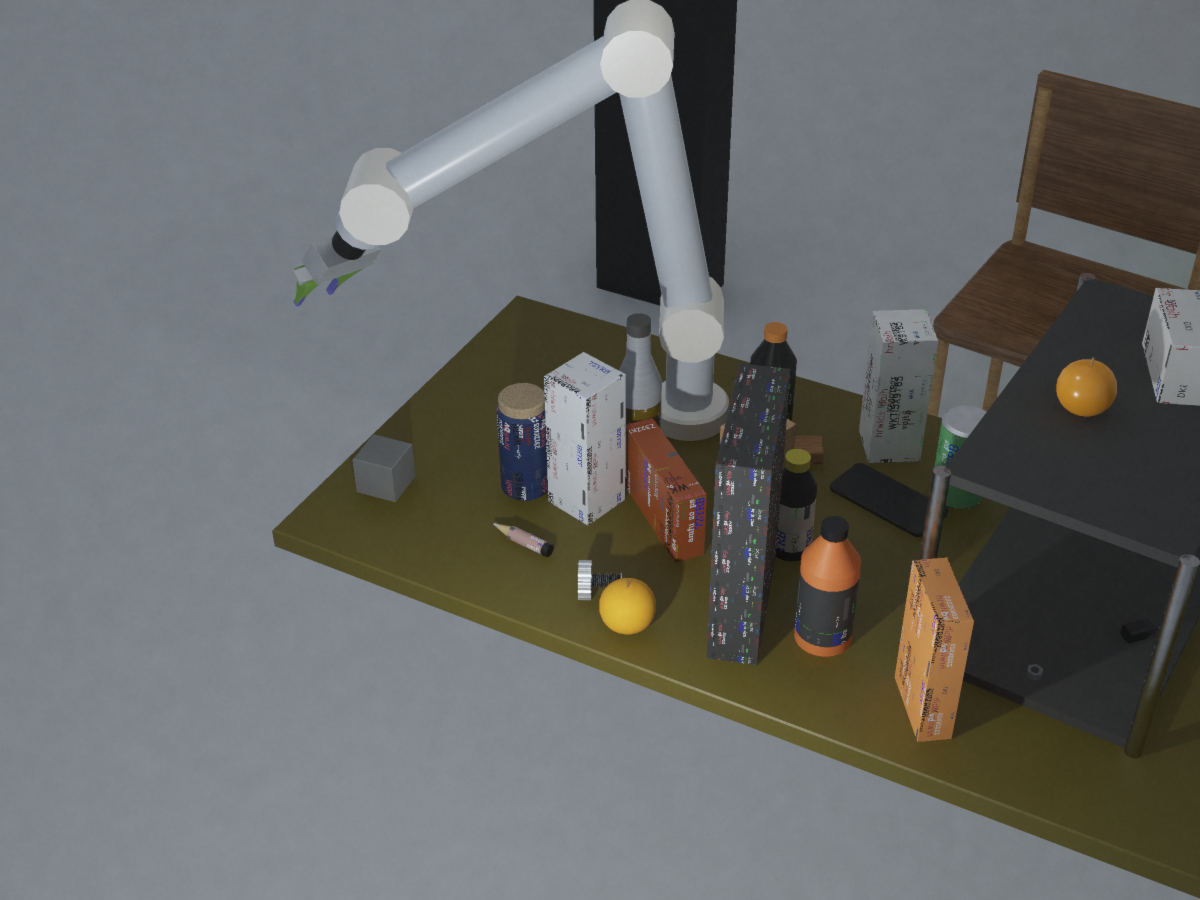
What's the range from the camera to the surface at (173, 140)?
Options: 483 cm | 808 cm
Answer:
483 cm
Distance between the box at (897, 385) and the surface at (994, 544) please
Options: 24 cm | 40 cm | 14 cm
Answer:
24 cm
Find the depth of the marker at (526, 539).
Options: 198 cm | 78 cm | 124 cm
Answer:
198 cm
